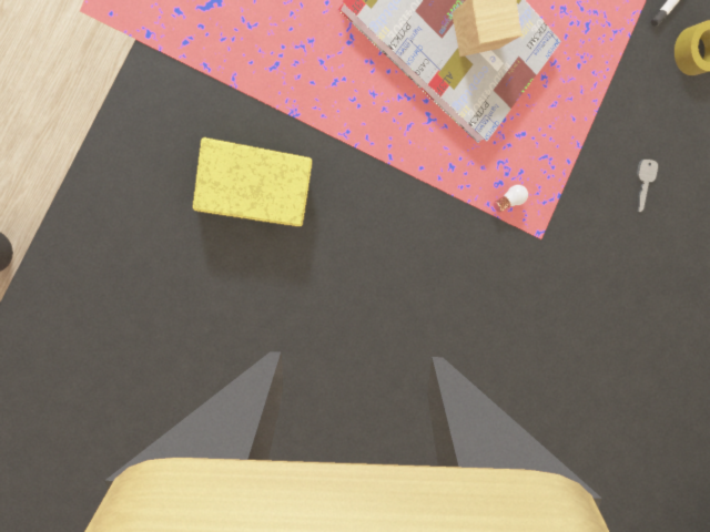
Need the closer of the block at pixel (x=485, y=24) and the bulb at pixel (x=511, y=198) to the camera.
the block
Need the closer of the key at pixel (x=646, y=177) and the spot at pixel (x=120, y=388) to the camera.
the spot at pixel (x=120, y=388)
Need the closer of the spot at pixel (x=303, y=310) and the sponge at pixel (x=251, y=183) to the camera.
the sponge at pixel (x=251, y=183)
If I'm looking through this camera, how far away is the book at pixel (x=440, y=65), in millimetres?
~413 millimetres
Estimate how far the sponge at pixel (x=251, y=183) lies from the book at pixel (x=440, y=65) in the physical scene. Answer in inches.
~7.7 inches
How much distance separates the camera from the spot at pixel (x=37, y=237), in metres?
~0.370 metres
